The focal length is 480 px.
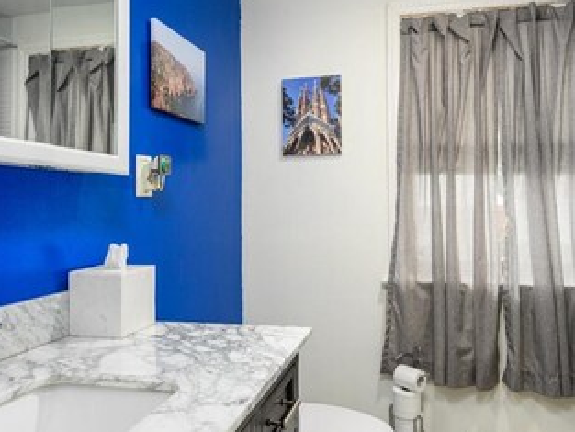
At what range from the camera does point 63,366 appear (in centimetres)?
105

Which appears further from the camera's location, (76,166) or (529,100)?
(529,100)

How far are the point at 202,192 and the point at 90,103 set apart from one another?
0.85 m

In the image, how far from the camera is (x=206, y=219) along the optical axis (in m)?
2.11

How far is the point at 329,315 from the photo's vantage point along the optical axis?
2.38 meters

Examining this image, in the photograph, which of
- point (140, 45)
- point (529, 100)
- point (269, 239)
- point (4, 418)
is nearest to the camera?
point (4, 418)

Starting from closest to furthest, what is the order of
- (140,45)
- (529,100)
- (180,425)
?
(180,425)
(140,45)
(529,100)

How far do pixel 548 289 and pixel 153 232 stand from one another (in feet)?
5.43

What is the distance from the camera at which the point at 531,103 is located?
6.66 feet

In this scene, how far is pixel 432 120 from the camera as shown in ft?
7.10

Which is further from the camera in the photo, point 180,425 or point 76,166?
point 76,166

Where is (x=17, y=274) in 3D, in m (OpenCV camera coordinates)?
(-0.64, 0.14, 1.17)

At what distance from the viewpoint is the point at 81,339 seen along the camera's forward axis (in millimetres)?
1263

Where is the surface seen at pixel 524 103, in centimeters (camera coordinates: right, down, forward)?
(106, -50, 204)

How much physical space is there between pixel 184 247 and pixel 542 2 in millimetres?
1906

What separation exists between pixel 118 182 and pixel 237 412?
37.0 inches

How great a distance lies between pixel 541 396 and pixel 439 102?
141cm

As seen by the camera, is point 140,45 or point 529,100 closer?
point 140,45

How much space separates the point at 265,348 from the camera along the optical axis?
1.17m

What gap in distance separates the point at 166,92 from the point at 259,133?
0.79 m

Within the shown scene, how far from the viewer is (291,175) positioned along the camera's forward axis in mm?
2432

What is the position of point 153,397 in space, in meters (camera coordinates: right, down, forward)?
(-0.26, 0.36, 0.96)

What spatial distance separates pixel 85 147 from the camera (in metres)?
1.24
